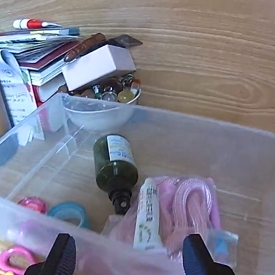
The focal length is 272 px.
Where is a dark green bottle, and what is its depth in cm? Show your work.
Pixel: (116, 164)
Edges: (95, 176), (137, 172)
Span in pixels = √((137 − 95)² + (176 − 172)²) = 42 px
Real span ≈ 4.0 cm
Depth = focal length × real span ÷ span in pixels = 272 × 4.0 ÷ 42 = 25.9 cm
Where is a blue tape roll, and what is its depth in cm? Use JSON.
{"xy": [69, 211], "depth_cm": 24.2}
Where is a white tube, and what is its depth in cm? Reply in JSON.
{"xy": [148, 219], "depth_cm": 18.3}
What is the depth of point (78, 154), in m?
0.33
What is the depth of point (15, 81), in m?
0.31
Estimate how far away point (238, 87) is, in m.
0.32
